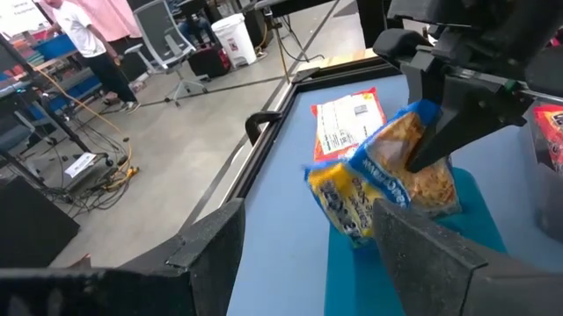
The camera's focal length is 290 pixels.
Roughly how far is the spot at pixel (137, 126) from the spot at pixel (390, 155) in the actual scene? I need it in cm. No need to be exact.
384 cm.
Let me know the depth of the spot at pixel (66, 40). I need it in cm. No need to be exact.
376 cm.
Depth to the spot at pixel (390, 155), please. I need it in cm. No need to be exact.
22 cm.
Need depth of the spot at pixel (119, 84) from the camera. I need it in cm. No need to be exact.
416 cm.
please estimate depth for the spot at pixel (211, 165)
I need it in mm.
2265 mm.
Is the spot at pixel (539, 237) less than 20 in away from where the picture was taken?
Yes.
